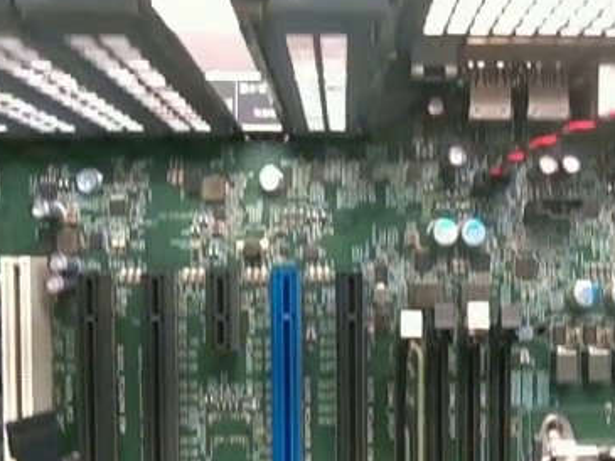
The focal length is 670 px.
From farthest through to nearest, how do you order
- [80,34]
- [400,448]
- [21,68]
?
[400,448], [21,68], [80,34]

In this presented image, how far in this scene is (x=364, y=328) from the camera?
0.212m

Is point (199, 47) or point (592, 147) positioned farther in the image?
point (592, 147)

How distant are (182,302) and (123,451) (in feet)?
0.175

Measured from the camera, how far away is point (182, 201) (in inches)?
8.77

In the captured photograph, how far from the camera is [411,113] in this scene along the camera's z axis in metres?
0.219

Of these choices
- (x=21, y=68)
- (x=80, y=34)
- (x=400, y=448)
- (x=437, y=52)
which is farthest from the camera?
(x=400, y=448)

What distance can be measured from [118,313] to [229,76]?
0.100 metres

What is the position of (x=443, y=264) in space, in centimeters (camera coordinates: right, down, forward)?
(4.5, 1.1, 21.6)

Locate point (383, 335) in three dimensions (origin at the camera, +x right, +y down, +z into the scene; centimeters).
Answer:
(2.5, 3.5, 21.6)

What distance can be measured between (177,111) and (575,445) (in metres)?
0.163

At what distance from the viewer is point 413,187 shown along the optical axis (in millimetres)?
219

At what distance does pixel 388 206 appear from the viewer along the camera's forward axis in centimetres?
21.9

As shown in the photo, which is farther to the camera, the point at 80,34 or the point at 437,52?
the point at 437,52

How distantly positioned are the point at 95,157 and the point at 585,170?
16.2 cm

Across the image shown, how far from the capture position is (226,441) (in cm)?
21.7

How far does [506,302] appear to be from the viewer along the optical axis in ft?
0.692

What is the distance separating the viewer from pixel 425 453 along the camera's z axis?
211 mm

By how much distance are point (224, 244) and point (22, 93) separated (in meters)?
0.076

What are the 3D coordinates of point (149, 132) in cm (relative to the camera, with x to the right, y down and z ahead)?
(-4.9, -3.0, 21.4)

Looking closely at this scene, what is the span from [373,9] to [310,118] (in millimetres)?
80

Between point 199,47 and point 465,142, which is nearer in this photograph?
point 199,47

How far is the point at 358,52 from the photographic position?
135mm
